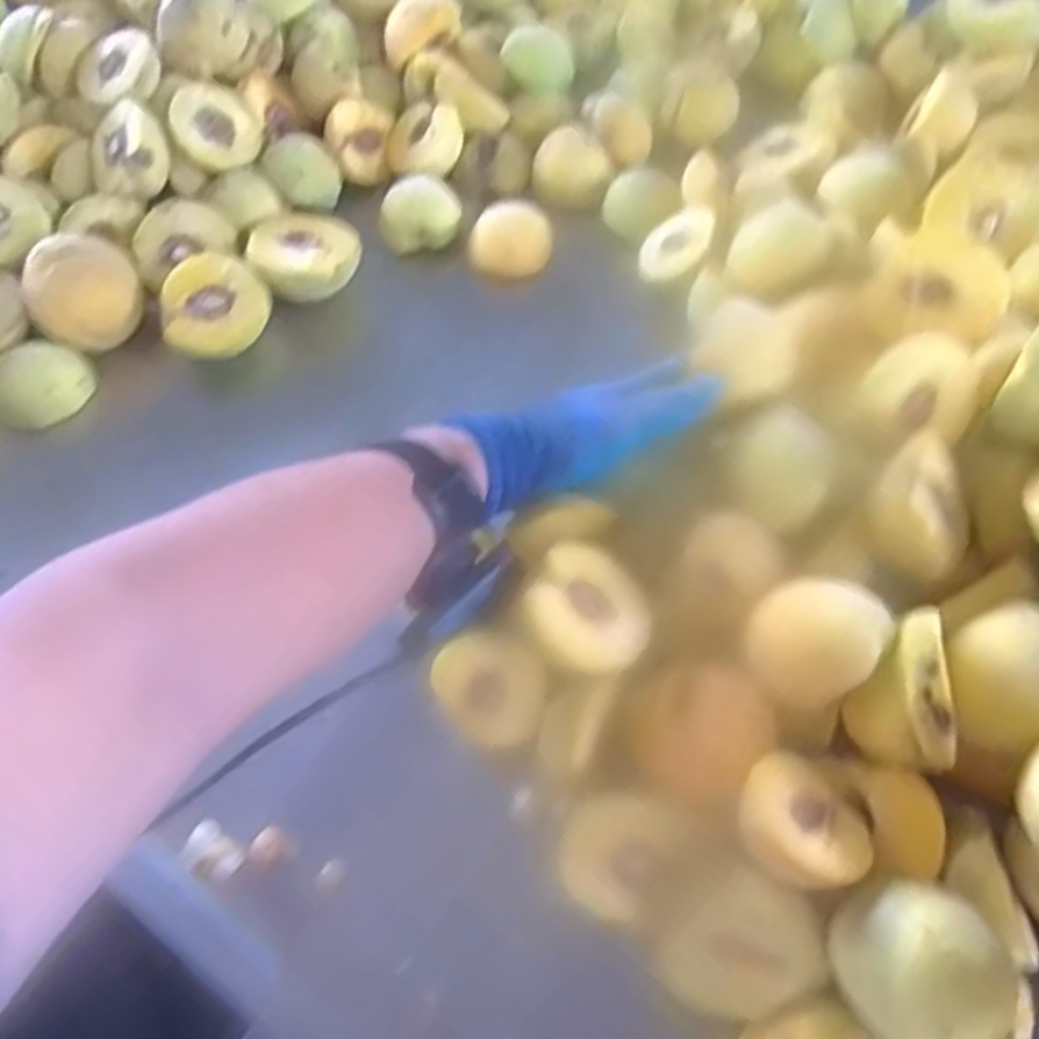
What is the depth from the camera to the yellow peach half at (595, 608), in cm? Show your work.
Edges: (585, 543), (585, 675)
Physical size across the line of sight ≈ 6.6 cm
Size in pixels = 675 − 543 = 132 px
Focal length ≈ 880 px
Depth = focal length × physical size / size in pixels = 880 × 6.6 / 132 = 44.0 cm
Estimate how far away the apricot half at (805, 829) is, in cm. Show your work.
Edges: (752, 767), (860, 880)
Physical size across the line of sight ≈ 6.8 cm
Size in pixels = √((860 − 752)² + (880 − 767)²) = 156 px
Depth = focal length × physical size / size in pixels = 880 × 6.8 / 156 = 38.4 cm
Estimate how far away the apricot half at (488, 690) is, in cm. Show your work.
Edges: (488, 630), (488, 751)
Physical size across the line of sight ≈ 6.2 cm
Size in pixels = 751 − 630 = 121 px
Depth = focal length × physical size / size in pixels = 880 × 6.2 / 121 = 45.1 cm
